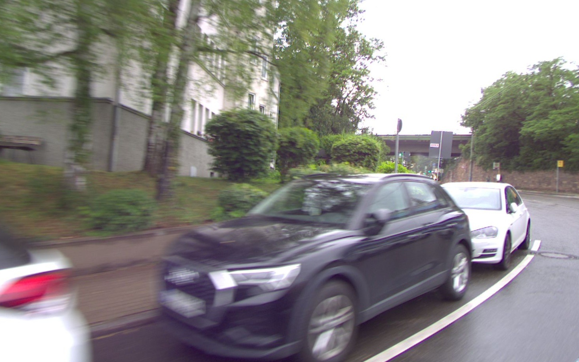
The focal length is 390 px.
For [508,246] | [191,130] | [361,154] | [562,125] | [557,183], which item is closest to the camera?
[508,246]

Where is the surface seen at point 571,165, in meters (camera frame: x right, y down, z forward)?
(29.49, -1.62, 42.89)

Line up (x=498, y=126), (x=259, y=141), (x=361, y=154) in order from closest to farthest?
(x=259, y=141) → (x=361, y=154) → (x=498, y=126)

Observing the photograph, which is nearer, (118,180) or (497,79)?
(118,180)

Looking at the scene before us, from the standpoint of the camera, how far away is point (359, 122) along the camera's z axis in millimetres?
63499

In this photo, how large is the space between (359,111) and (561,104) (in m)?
25.0

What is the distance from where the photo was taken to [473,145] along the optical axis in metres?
67.7

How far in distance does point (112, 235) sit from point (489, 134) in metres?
54.2

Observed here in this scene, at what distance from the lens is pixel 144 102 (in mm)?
5950

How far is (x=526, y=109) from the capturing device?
156 feet

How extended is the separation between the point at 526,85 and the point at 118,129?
1915 inches

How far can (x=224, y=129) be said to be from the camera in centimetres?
1009

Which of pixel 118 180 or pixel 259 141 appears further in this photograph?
pixel 259 141

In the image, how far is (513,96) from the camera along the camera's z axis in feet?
153

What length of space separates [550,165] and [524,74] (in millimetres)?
13308

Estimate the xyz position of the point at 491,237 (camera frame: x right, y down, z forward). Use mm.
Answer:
(3238, 881, 6528)

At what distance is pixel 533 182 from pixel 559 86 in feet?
38.9

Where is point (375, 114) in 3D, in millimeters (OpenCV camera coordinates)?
(13088, -9881, 61100)

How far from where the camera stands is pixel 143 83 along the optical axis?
5.81m

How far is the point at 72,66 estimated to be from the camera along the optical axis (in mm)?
5158

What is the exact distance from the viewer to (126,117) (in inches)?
424

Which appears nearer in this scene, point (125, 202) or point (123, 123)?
point (125, 202)

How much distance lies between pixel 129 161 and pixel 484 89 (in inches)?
2816
